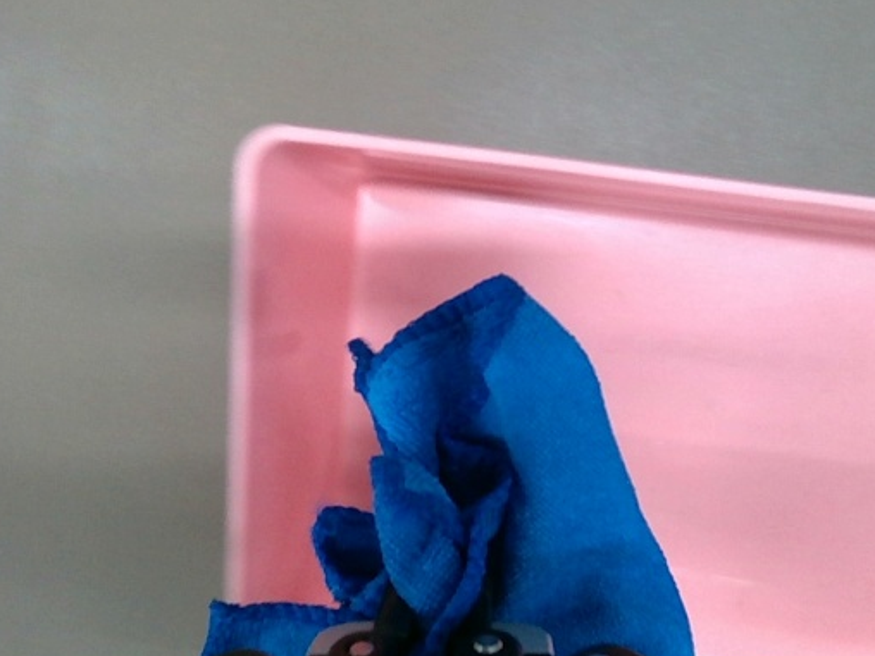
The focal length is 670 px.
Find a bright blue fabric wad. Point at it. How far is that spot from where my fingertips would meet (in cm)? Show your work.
Where the fingertips would meet: at (440, 593), depth: about 16.4 cm
Bright blue fabric wad: at (502, 460), depth: about 13.6 cm
Forward = object depth - fingertip depth = 13.6 - 16.4 = -2.8 cm
Right of the fingertips: about 1.4 cm
Down from the fingertips: about -3.7 cm
Distance = sqrt(forward^2 + right^2 + down^2) = sqrt((-2.8)^2 + 1.4^2 + (-3.7)^2) = 4.8 cm
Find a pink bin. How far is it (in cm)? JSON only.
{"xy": [812, 357], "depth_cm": 29.7}
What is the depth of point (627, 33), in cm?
27.7
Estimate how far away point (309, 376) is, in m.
0.270
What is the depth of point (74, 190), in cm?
31.2
